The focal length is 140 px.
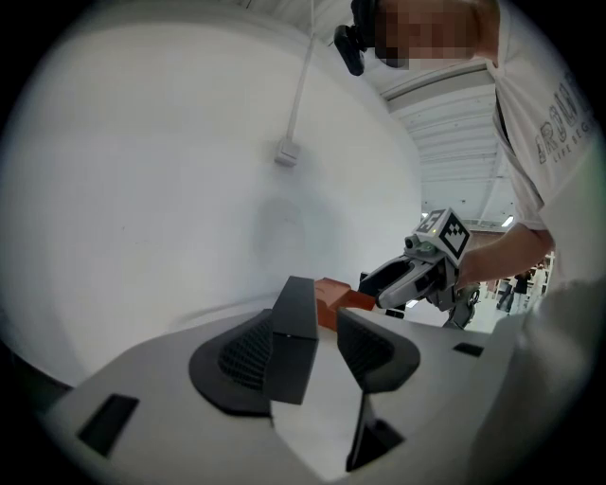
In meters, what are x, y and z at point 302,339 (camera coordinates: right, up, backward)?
(0.000, -0.110, -0.141)

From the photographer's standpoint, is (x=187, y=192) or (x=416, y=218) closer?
(x=187, y=192)

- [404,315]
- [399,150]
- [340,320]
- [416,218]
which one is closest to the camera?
[340,320]

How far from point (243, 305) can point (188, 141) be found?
1.925ft

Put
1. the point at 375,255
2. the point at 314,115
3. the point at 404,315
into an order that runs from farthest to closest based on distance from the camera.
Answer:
the point at 375,255
the point at 314,115
the point at 404,315

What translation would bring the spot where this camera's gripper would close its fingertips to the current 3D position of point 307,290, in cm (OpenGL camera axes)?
(0.2, -5.2, -18.5)

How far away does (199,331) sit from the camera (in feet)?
0.209

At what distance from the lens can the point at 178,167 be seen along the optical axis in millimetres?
330

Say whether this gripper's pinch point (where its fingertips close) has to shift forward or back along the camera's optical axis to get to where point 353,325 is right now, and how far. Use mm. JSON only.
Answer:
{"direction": "back", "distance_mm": 20}

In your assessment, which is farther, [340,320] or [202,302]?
[202,302]

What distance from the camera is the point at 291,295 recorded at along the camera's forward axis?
10.22 inches

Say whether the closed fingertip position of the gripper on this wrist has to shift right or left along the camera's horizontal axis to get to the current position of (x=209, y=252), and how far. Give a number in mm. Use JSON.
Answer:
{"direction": "left", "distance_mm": 307}

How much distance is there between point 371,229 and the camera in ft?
2.891

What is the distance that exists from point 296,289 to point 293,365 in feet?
0.534

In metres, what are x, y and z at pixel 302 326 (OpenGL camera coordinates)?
(0.000, -0.109, -0.165)

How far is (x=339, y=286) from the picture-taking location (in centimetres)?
58.4

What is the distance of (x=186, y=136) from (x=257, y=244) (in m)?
0.447

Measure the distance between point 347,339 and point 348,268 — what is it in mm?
736

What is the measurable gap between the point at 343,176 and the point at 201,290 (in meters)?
0.803

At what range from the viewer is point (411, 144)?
1.327 m

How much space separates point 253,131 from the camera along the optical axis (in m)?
0.439

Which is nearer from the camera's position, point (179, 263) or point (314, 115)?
point (179, 263)

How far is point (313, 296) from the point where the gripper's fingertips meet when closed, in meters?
0.164

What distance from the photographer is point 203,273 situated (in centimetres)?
40.6

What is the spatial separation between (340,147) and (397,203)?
0.762 metres

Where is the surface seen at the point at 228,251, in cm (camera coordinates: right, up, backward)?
(-24.7, -3.6, -44.8)

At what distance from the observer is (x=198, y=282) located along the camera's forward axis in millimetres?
399
